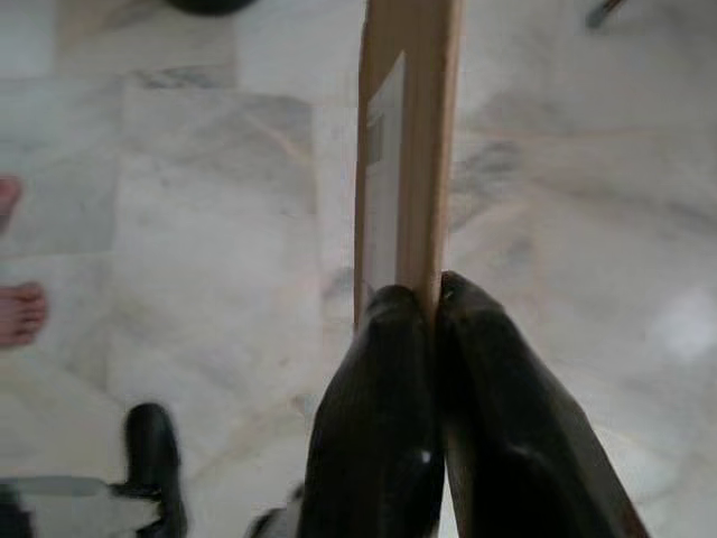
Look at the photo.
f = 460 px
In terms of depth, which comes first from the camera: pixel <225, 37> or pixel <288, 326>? pixel <288, 326>
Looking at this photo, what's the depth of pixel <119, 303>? roughly 699 mm
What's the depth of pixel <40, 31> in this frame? roughly 854 mm
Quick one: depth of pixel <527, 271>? roughly 685 mm
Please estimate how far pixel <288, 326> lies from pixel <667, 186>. roughly 697 mm
